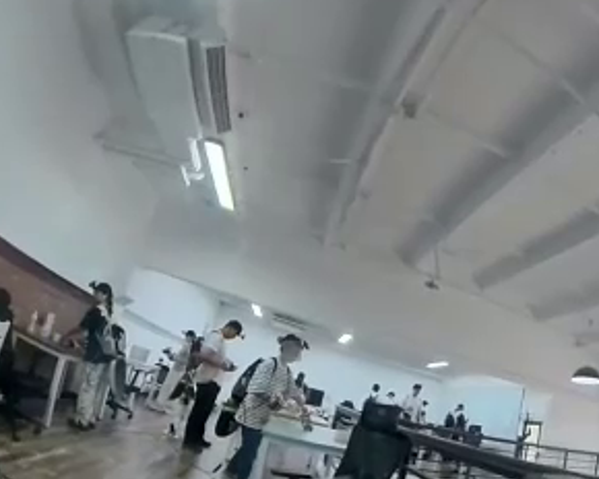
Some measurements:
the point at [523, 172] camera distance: 2490 millimeters.
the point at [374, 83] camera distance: 2616 millimeters.
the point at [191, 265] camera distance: 4941 millimeters.
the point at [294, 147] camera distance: 3689 millimeters.
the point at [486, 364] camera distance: 4203 millimeters.
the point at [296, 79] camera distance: 2907 millimeters.
